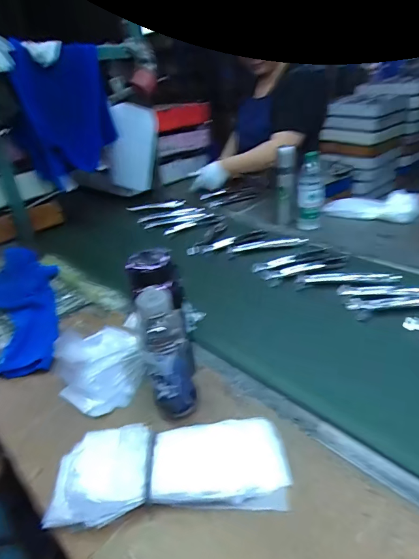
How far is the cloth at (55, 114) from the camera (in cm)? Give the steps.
Edge pixels: (62, 43), (62, 190)
True span ≈ 46.7 cm
Apparent span = 190 - 43 = 147 px
Focal length ≈ 370 px
Depth = focal length · true span / apparent span = 370 · 46.7 / 147 = 117.5 cm
